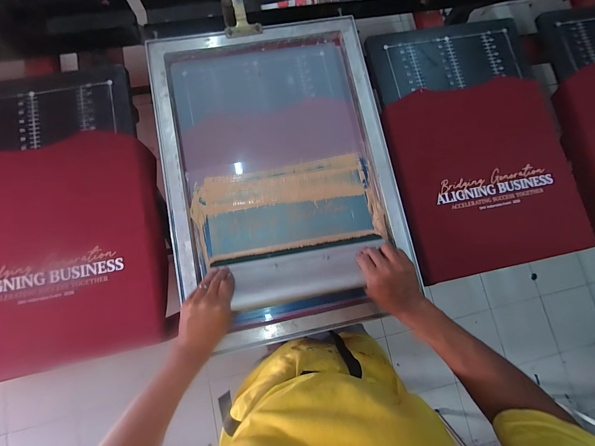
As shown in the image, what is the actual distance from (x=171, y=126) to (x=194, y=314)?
1.251 feet

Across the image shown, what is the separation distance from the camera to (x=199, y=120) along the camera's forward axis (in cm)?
56.2

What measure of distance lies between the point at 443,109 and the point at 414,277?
0.40m

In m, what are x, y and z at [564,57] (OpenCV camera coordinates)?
(0.672, -0.416, 0.644)

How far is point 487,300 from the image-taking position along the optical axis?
132.5 cm

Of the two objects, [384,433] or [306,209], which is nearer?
[384,433]

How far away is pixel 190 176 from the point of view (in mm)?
538

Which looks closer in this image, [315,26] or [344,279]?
[344,279]

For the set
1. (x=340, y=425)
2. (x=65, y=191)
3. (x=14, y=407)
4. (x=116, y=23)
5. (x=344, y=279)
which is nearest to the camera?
(x=340, y=425)

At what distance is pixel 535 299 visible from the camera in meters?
1.32

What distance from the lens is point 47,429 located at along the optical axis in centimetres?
112.0

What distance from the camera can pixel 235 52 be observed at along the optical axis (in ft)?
1.91

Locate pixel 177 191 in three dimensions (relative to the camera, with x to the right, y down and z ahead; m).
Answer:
(-0.238, -0.062, 0.508)

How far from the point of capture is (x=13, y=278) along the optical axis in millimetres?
486

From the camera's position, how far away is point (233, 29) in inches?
22.24

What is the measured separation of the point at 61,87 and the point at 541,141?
3.443ft

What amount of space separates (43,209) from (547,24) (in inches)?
50.06

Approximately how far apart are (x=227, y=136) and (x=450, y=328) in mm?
551

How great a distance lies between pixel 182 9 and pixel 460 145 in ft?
2.30

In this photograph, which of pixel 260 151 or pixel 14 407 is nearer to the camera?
pixel 260 151

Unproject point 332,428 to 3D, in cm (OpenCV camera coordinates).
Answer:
(3.7, 21.4, 26.7)

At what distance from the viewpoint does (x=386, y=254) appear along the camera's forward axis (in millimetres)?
430

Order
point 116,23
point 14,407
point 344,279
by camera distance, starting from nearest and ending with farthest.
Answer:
point 344,279
point 116,23
point 14,407
